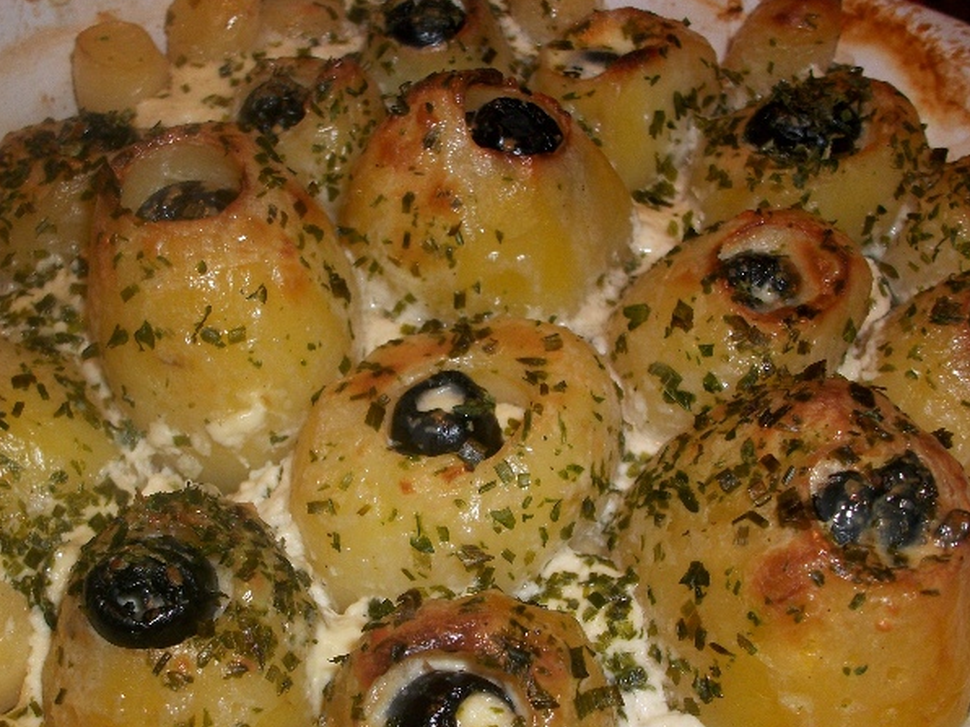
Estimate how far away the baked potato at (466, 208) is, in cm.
30.8
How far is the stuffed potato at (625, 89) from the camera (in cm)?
33.7
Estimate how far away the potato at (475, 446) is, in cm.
26.0
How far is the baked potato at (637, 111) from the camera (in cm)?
33.7
